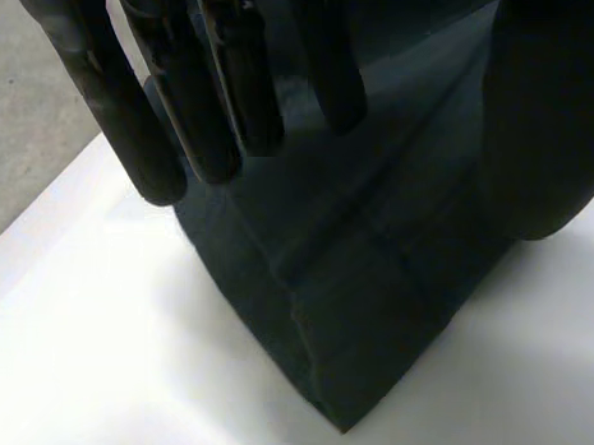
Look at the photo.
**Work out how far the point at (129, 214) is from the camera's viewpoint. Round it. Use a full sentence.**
Looking through the camera, the point at (129, 214) is about 15 inches away.

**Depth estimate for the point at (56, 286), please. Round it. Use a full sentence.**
In camera coordinates, the point at (56, 286) has a depth of 14 inches.

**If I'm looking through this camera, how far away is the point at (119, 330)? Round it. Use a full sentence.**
The point at (119, 330) is at a depth of 11 inches.

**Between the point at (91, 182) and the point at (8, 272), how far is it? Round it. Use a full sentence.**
The vector from the point at (8, 272) to the point at (91, 182) has a length of 4 inches.

